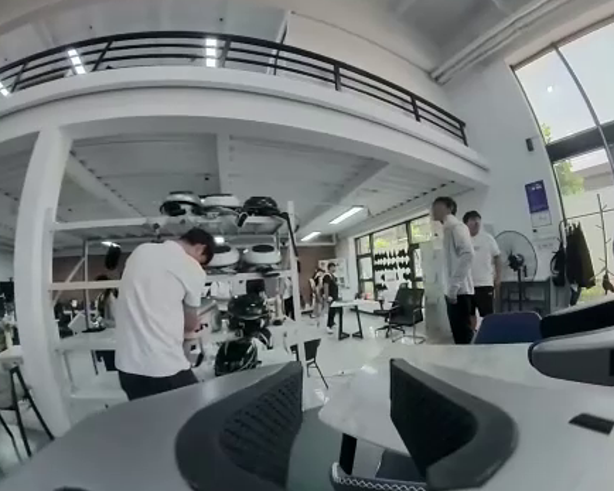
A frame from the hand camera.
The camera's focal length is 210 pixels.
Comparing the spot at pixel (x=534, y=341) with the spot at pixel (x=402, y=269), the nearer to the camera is the spot at pixel (x=534, y=341).
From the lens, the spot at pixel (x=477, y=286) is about 1.79 m away.
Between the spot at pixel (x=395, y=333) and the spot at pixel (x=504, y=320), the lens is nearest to the spot at pixel (x=504, y=320).
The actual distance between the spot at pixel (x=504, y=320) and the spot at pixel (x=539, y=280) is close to 2.71 m.
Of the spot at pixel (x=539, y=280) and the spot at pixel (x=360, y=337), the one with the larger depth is the spot at pixel (x=360, y=337).
